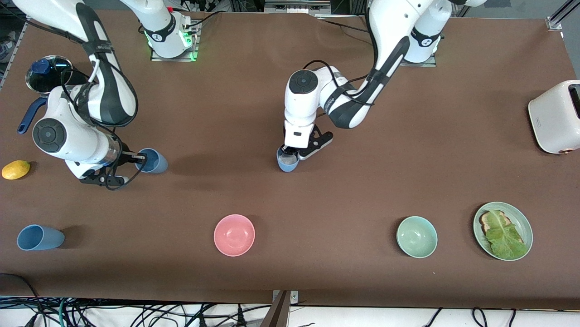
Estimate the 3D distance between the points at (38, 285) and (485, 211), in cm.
153.4
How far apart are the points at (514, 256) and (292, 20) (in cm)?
123.0
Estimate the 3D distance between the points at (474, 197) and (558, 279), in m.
0.36
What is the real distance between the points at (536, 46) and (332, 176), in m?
1.09
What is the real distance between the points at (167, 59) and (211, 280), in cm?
91.0
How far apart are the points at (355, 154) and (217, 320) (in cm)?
73.8
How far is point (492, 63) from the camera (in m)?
1.25
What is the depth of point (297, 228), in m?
1.03
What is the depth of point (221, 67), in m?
1.24
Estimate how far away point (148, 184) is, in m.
1.08
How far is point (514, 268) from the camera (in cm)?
99.0
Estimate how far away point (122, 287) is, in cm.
96.5
